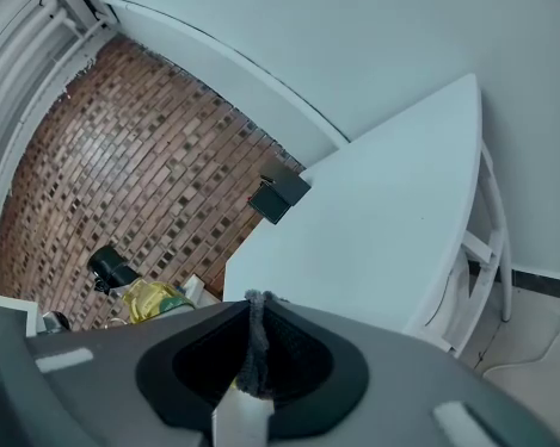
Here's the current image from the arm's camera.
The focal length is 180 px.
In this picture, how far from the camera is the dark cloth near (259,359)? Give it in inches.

approx. 3.7 inches

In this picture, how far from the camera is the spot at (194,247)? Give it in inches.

approx. 32.8 inches

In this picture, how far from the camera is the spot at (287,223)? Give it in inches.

approx. 18.5 inches

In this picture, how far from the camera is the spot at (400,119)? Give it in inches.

approx. 11.8 inches

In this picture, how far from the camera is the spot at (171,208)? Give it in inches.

approx. 31.1 inches

